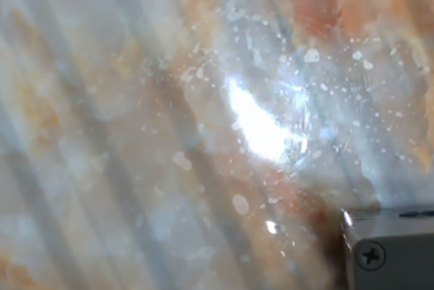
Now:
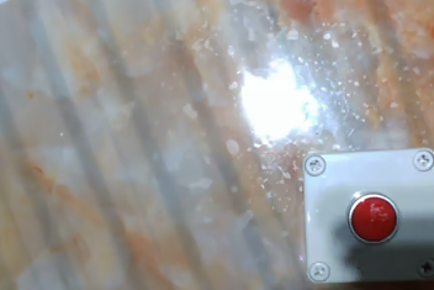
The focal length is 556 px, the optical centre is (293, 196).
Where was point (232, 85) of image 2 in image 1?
[235, 125]
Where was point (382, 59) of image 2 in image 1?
[431, 82]
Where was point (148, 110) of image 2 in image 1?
[127, 162]
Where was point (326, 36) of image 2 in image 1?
[355, 55]
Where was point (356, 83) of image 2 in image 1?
[399, 113]
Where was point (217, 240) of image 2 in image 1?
out of view
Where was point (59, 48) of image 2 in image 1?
[6, 87]
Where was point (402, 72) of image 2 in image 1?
out of view
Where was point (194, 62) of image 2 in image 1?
[184, 96]
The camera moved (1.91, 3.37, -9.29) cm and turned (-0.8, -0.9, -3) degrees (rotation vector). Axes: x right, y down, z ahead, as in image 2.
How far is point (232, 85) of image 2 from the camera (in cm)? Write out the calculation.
Same point in image 1: (235, 125)
Lens distortion: small
Without the rotation = (235, 125) rotated by (0.8, 0.9, 3) degrees = (248, 114)
Parallax in y = 114 - 85 = 29 px
Pixels from centre = 114 - 196 = -82 px
Depth = (focal length × move down - pixels from centre × move ahead) / parallax = (556 × 3.37 - (-82) × (-9.29)) / 29 = (1873.72 - 761.78) / 29 = 1111.94 / 29 = 38.3 cm
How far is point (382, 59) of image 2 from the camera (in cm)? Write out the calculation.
Same point in image 1: (431, 82)
Lens distortion: small
Without the rotation = (431, 82) rotated by (0.8, 0.9, 3) degrees = (447, 81)
Parallax in x = 447 - 382 = 65 px
Pixels from centre = 447 - 293 = 154 px
Depth = (focal length × move right - pixels from centre × move ahead) / parallax = (556 × 1.91 - 154 × (-9.29)) / 65 = (1061.96 - (-1430.66)) / 65 = 2492.62 / 65 = 38.3 cm
